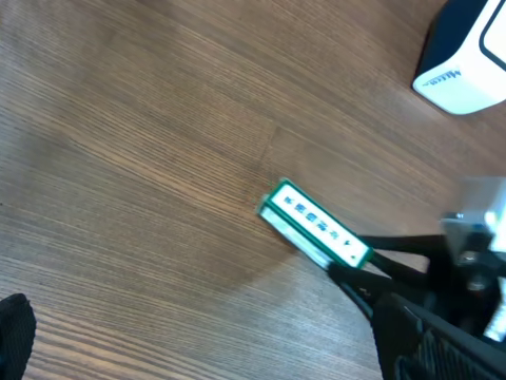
If columns are counted from the image's right edge, is the white scanner located at (488,53)'s column number minus the white printed label located at (315,224)'s positive or negative?
Negative.

From the camera's viewpoint, on which side of the white scanner located at (488,53) is the white printed label located at (315,224) not located: left or right?
Right.

